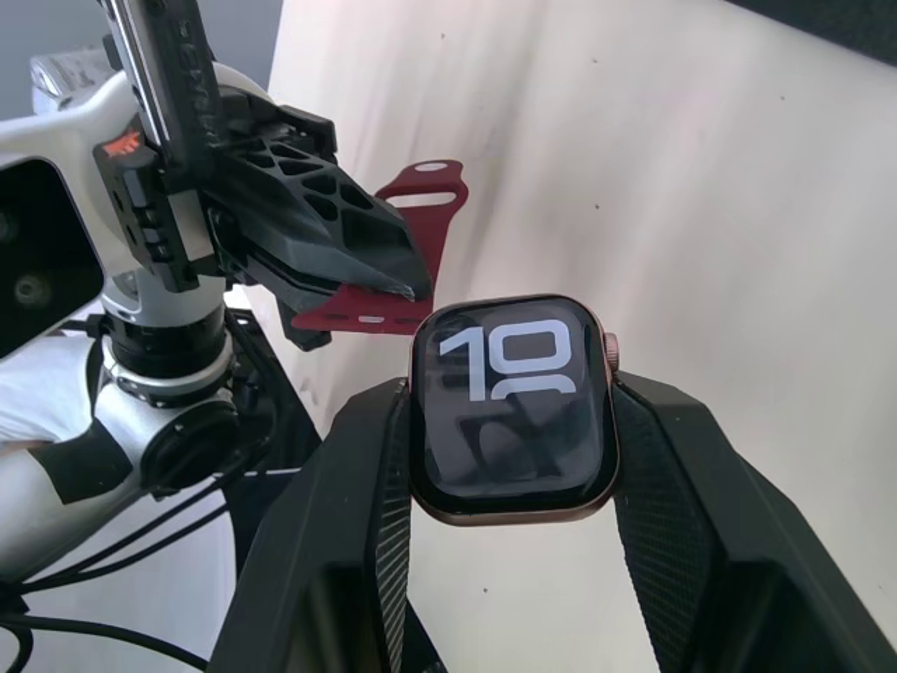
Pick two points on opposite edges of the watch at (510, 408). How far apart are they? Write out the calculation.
Actual size ≈ 3.8 cm
Opposite edges: (504, 298), (518, 524)
Size in pixels = √((518 - 504)² + (524 - 298)²) = 226 px
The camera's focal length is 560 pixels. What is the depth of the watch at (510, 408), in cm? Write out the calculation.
Depth = focal length × actual size / size in pixels = 560 × 3.8 / 226 = 9.4 cm
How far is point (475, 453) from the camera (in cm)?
8.6
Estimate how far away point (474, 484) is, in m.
0.084
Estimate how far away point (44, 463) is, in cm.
29.7
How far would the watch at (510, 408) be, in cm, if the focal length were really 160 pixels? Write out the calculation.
Depth = focal length × actual size / size in pixels = 160 × 3.8 / 226 = 2.7 cm
